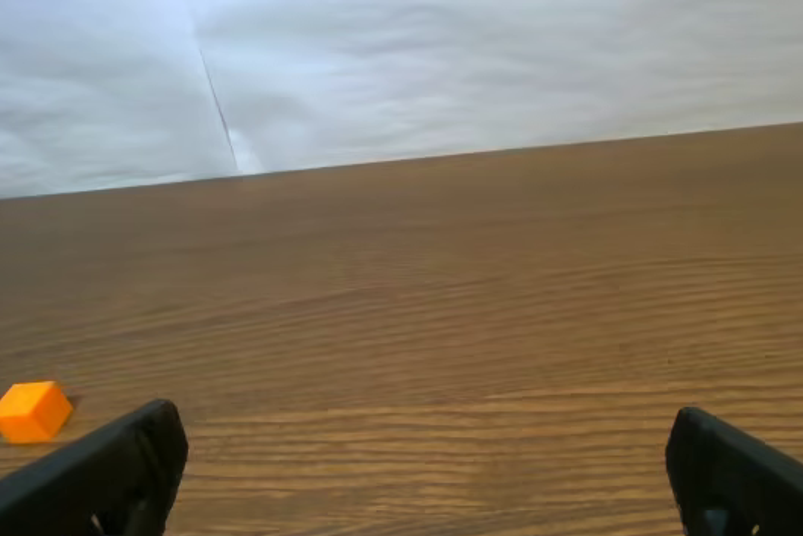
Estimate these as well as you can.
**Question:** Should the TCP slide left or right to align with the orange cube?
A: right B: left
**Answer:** B: left

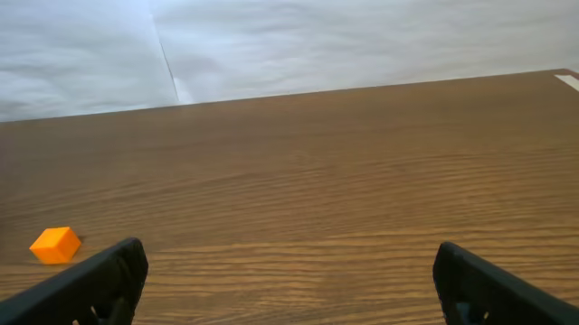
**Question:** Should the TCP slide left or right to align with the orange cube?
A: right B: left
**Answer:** B: left

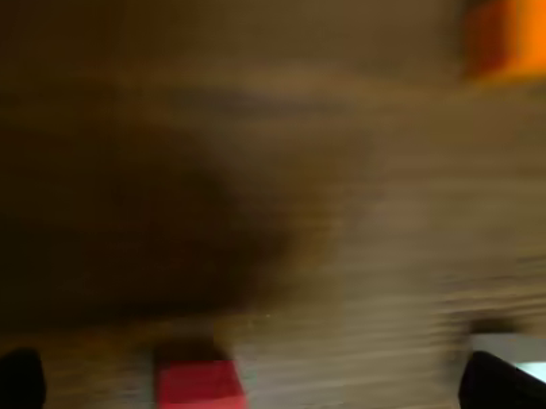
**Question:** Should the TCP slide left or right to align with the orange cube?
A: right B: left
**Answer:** A: right

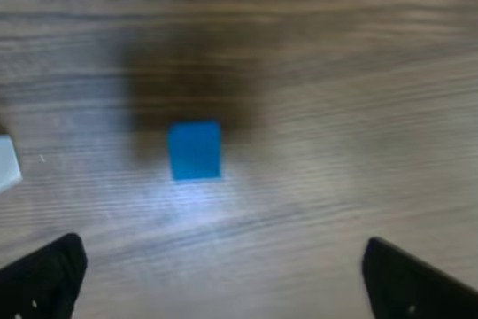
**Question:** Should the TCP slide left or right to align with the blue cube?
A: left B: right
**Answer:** A: left

